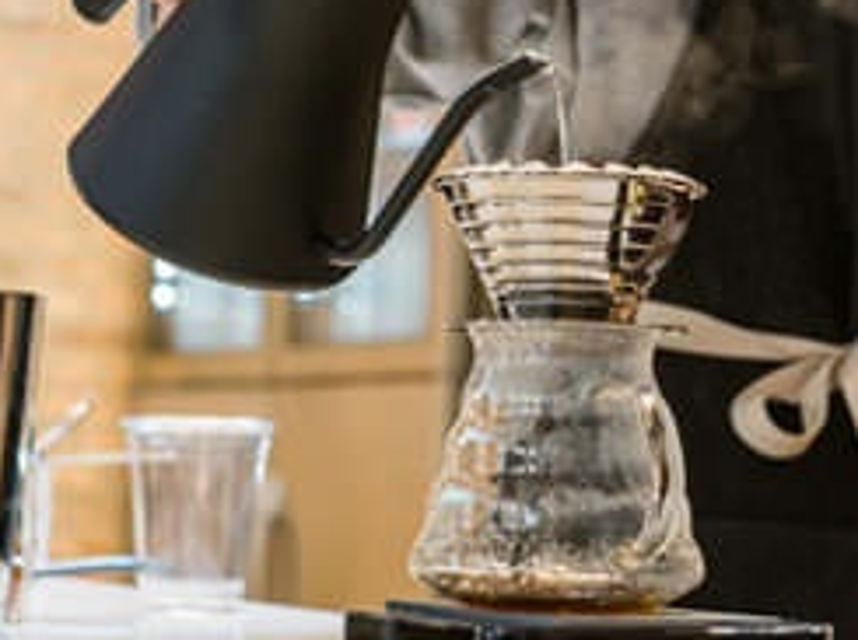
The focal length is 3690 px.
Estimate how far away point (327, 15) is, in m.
1.562
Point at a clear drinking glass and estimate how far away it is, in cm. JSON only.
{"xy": [197, 505], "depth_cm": 196.8}
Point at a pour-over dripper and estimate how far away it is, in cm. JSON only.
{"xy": [569, 236], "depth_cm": 149.7}
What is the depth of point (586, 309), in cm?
149.7
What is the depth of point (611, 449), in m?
1.479
